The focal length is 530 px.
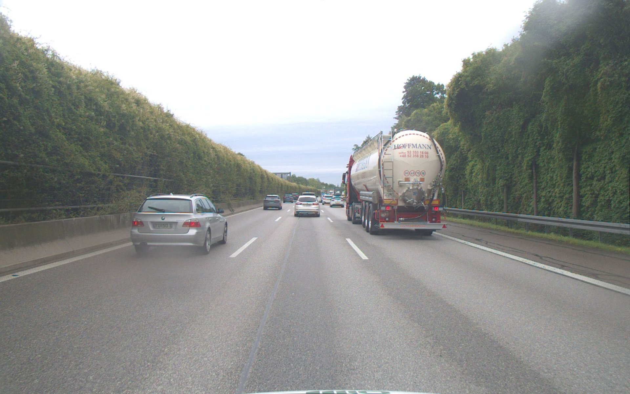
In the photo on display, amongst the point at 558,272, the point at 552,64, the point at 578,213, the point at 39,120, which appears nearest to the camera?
the point at 558,272

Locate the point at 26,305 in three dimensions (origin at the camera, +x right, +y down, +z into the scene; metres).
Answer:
(-4.00, 1.45, 7.22)

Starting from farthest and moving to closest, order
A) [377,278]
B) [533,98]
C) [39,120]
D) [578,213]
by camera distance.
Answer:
[533,98]
[578,213]
[39,120]
[377,278]

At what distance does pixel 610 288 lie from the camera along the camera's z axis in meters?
9.13

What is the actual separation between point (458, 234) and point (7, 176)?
622 inches

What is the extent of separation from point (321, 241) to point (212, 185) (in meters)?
18.4

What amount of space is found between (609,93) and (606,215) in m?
5.92

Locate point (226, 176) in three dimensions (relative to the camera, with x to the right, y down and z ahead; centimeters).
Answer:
(-719, -128, 4089)

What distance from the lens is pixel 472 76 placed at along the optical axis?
1153 inches

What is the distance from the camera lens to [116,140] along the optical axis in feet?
57.1

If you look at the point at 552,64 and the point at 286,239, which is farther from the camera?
the point at 552,64

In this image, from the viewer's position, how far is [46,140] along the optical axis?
42.0ft

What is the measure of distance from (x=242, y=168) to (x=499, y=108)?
87.7 feet

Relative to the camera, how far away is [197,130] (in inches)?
1210

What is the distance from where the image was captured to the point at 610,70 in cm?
1570

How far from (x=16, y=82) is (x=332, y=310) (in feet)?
28.1

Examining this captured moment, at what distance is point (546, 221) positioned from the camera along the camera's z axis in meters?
21.4

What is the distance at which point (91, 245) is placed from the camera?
14.0 metres

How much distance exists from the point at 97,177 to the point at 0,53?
18.1ft

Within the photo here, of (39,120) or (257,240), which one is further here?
(257,240)

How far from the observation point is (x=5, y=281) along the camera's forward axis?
905 cm

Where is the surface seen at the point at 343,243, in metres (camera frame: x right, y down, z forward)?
(0.76, 1.52, 16.98)

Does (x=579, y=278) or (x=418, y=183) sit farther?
(x=418, y=183)
